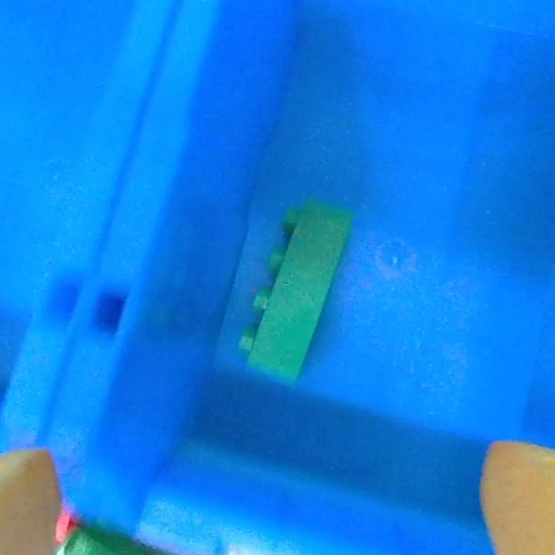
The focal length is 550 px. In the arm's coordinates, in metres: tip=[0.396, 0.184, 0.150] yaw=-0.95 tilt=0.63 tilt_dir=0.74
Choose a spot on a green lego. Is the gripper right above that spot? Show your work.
Green lego: at (277, 345)
Spot straight below the gripper: (298, 412)
Offset right in the image ≈ -0.006 m
Offset up in the image ≈ 0.025 m
Image right, in the arm's axes = (cos(yaw), sin(yaw)) = (cos(-0.95), sin(-0.95)) = (0.582, -0.813)
Image up, in the arm's axes = (-sin(yaw), cos(yaw)) = (0.813, 0.582)
Move = offset right × image right + offset up × image up = -0.006 × (0.582, -0.813) + 0.025 × (0.813, 0.582) = (0.017, 0.019) m
Goal = tip + move = (0.396, 0.184) + (0.017, 0.019) = (0.413, 0.203) m
Distance to move = √(0.017² + 0.019²) = 0.025 m
Lined up (within 0.02 m)? 0.025 ≥ 0.02, so no
